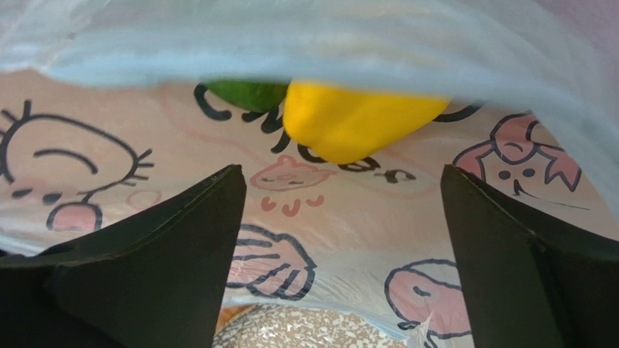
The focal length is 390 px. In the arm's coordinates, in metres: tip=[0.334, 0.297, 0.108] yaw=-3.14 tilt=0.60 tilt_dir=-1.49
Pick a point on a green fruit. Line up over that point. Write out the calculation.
Green fruit: at (247, 93)
Going straight down, the gripper lands at: (348, 137)
Error right in the picture ~ -0.053 m
Error up in the picture ~ 0.019 m
Picture right, in the arm's axes = (cos(yaw), sin(yaw)) = (cos(-3.14), sin(-3.14)) = (-1.000, -0.002)
Picture up, in the arm's axes = (-sin(yaw), cos(yaw)) = (0.002, -1.000)
Move = error right * picture right + error up * picture up = -0.053 * (-1.000, -0.002) + 0.019 * (0.002, -1.000) = (0.053, -0.019) m
Target = tip + move = (0.334, 0.297) + (0.053, -0.019) = (0.387, 0.278) m
Distance to move = sqrt(0.053**2 + (-0.019)**2) = 0.056 m
Lined up before the move (within 0.02 m)? 0.056 >= 0.02, so no
